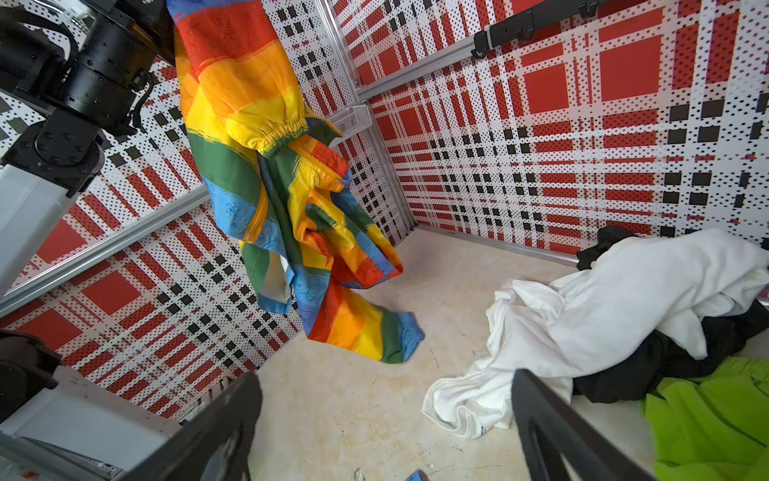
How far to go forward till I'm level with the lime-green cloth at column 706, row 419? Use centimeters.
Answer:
10
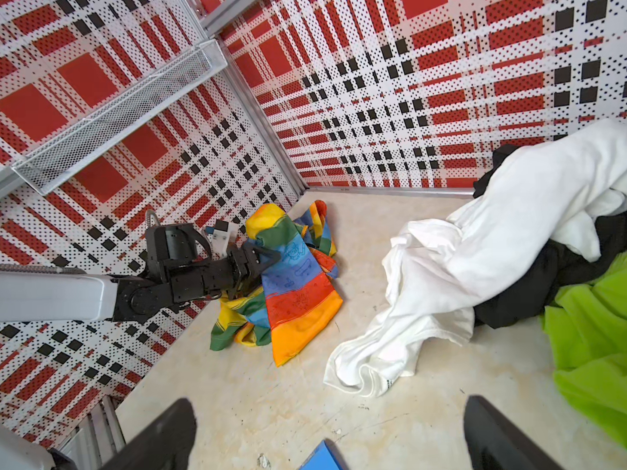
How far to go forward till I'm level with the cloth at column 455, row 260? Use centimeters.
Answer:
29
